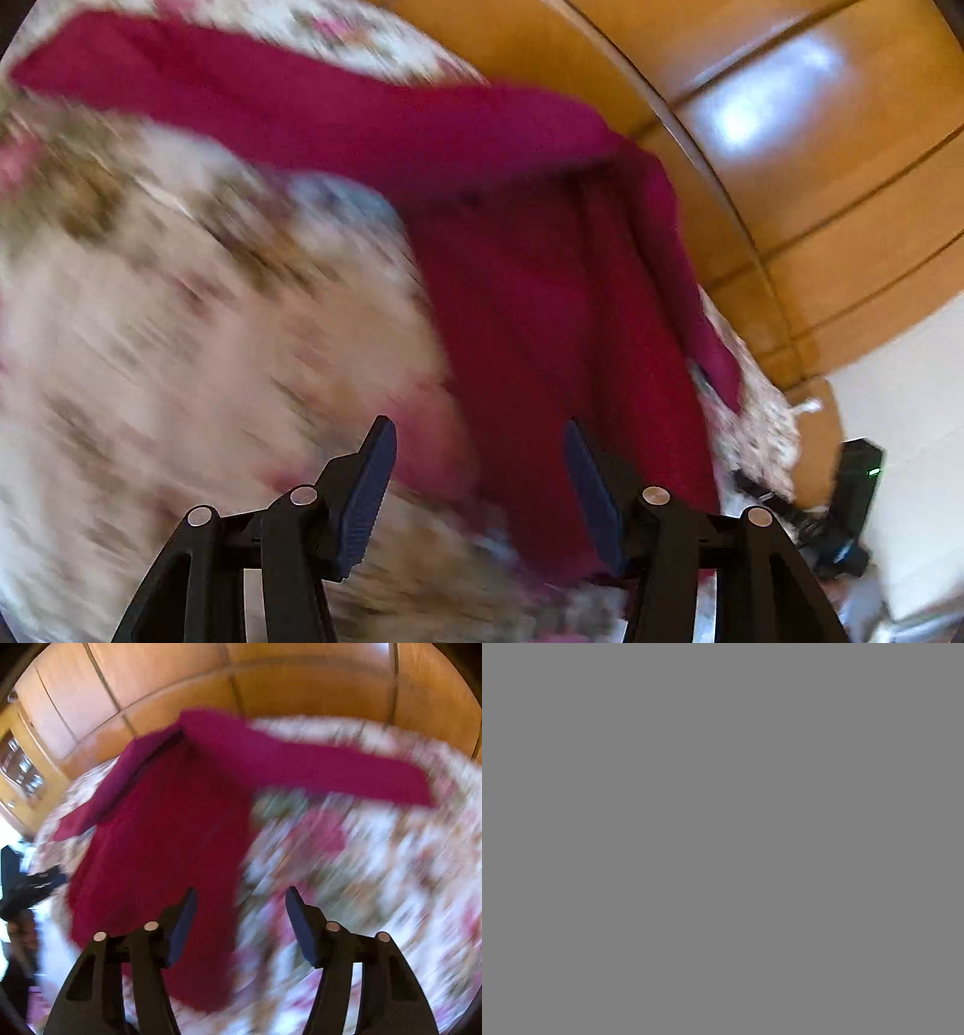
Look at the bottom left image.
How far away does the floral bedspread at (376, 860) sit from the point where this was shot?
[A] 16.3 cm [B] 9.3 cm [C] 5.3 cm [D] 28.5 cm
A
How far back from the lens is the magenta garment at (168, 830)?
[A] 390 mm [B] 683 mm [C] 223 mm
C
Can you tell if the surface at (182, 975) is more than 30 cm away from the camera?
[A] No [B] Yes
A
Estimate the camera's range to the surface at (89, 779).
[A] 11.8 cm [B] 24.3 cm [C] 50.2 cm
C
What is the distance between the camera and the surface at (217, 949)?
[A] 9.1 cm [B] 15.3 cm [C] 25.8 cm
B
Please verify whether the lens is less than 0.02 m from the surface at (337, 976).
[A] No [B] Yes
A
